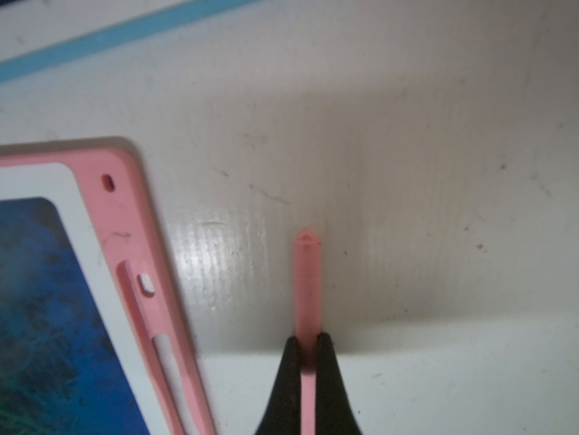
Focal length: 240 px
### Quick one: depth of the pink stylus near [307, 278]? Use a full sentence.
The camera is separated from the pink stylus near [307, 278] by 8.5 centimeters.

### Depth reading at the point at [487, 228]? Use a full sentence.
The distance between the lens and the point at [487, 228] is 8.1 centimeters.

### What's the distance from my viewpoint to the white worktop near [439, 169]? Use a full sentence.
Looking through the camera, the white worktop near [439, 169] is about 7.5 centimeters away.

### Straight-line distance, the point at [291, 188] to the pink-framed writing tablet near [127, 210]? Use a full sentence.
The distance separating the point at [291, 188] and the pink-framed writing tablet near [127, 210] is roughly 5.1 centimeters.

